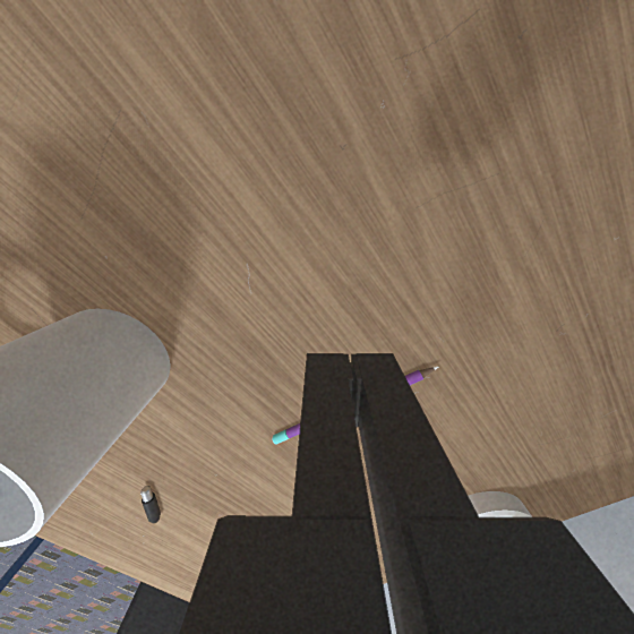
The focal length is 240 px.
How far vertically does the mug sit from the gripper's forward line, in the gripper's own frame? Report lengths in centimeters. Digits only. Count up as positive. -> -2.8
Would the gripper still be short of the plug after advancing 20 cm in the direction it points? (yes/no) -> no
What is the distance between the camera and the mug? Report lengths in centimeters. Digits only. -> 10.9
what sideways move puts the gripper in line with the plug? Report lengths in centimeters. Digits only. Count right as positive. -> -17.3
